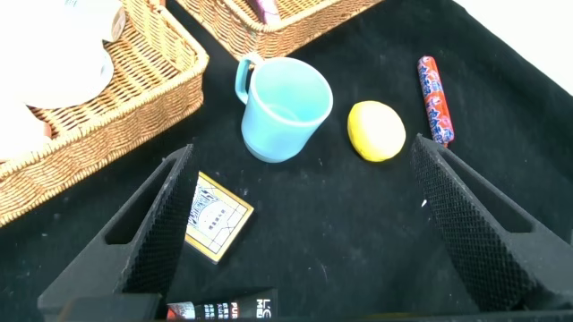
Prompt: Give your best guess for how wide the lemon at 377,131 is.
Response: 6.4 centimeters.

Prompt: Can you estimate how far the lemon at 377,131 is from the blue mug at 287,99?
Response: 11.3 centimeters.

